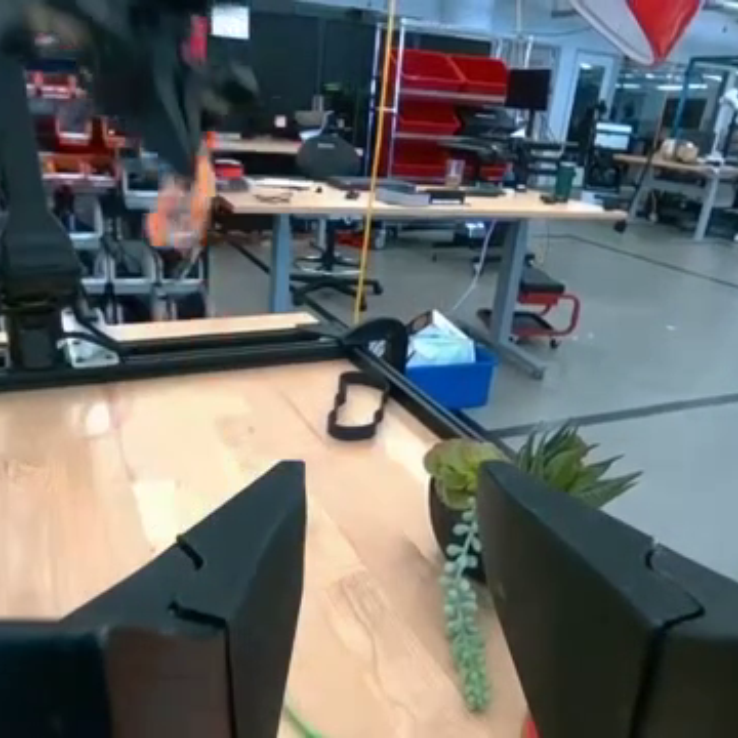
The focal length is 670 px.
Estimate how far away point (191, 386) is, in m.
0.72
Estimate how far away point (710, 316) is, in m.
3.94
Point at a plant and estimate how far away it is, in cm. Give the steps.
Pixel: (552, 454)
Edge pixels: (530, 437), (624, 491)
Size in pixels = sqrt((624 - 530)^2 + (491 - 437)^2) = 108 px
Physical size ≈ 6.7 cm
Depth = focal length * physical size / size in pixels = 670 * 6.7 / 108 = 41.6 cm
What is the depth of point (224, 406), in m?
0.68
